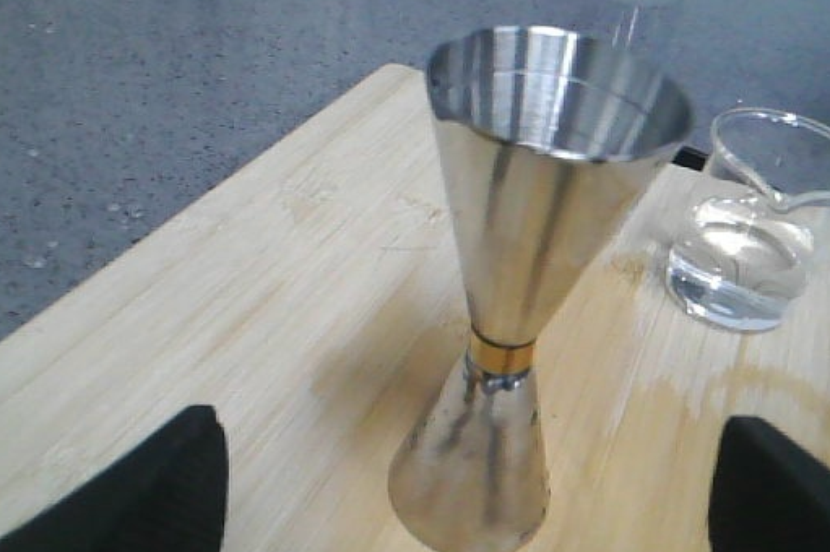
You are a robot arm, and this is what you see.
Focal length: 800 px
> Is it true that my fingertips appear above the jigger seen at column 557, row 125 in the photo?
no
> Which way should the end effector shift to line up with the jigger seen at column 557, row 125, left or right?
right
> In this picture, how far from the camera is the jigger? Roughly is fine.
6 inches
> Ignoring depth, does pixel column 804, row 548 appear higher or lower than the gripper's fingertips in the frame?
lower
